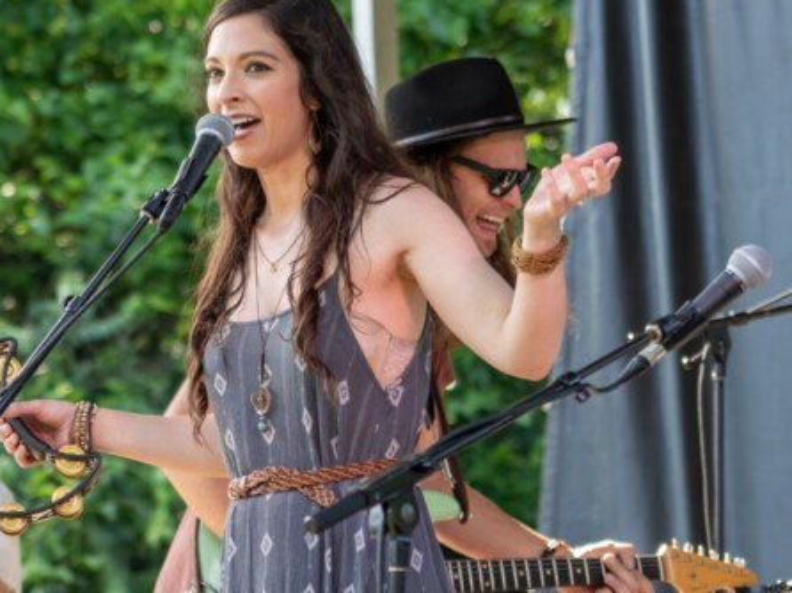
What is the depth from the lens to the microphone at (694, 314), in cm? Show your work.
Opposite edges: (617, 379), (769, 259)
Real size parallel to the image plane ≈ 27.9 cm
Apparent size = √((769 - 617)² + (379 - 259)²) = 194 px
Focal length ≈ 3830 px
Distance from the camera = focal length · real size / apparent size = 3830 · 27.9 / 194 = 550.8 cm
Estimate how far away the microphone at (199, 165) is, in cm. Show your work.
Opposite edges: (229, 119), (157, 226)
Real size parallel to the image plane ≈ 20.6 cm
Apparent size = √((229 - 157)² + (226 - 119)²) = 129 px
Distance from the camera = focal length · real size / apparent size = 3830 · 20.6 / 129 = 611.6 cm
